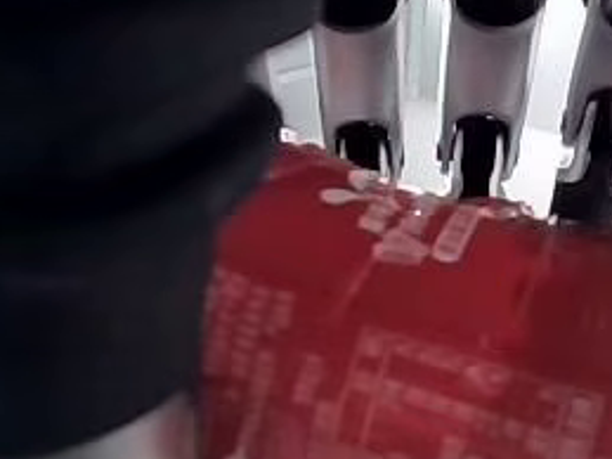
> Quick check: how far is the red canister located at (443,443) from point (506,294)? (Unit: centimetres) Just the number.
2.1
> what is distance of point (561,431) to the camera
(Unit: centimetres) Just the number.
8.4
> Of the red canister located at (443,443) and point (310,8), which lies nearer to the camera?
point (310,8)
